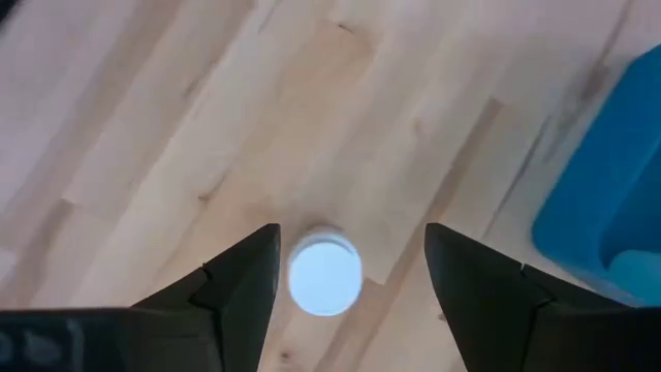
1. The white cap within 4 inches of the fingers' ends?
Yes.
